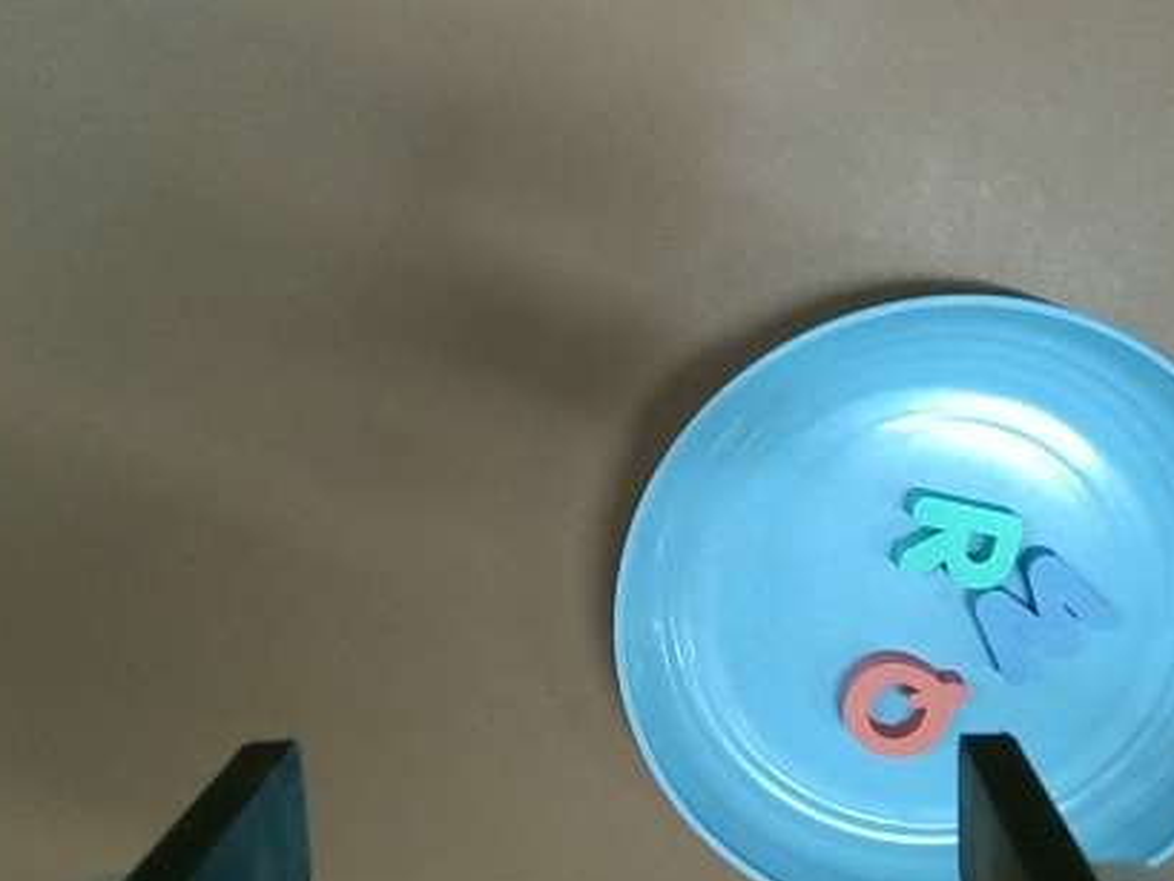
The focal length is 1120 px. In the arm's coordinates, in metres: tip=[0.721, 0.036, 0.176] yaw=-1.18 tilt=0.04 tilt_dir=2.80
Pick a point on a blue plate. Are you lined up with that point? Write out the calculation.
Blue plate: pixel (773, 486)
Where the gripper would land: (680, 475)
Gap right in the image ≈ 0.027 m
Gap up in the image ≈ -0.008 m
Image right, in the arm's axes = (cos(yaw), sin(yaw)) = (cos(-1.18), sin(-1.18)) = (0.381, -0.925)
Image up, in the arm's axes = (-sin(yaw), cos(yaw)) = (0.925, 0.381)
Move = gap right × image right + gap up × image up = 0.027 × (0.381, -0.925) + (-0.008) × (0.925, 0.381) = (0.003, -0.028) m
Target = tip + move = (0.721, 0.036) + (0.003, -0.028) = (0.724, 0.008) m
Distance to move = √(0.003² + (-0.028)²) = 0.028 m
Lined up (within 0.02 m)? 0.028 ≥ 0.02, so no
